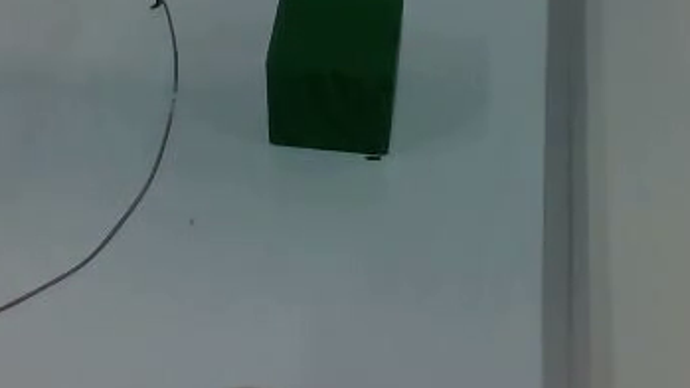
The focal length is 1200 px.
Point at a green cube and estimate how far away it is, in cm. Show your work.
Position in the image: (339, 26)
Opposite edges: (267, 57), (395, 70)
Span in the image = √((395 − 267)² + (70 − 57)²) = 129 px
Actual span ≈ 4.8 cm
Distance = focal length × actual span ÷ span in the image = 1200 × 4.8 ÷ 129 = 44.7 cm
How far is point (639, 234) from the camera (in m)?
0.463
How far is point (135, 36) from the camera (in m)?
0.533
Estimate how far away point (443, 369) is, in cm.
42.0
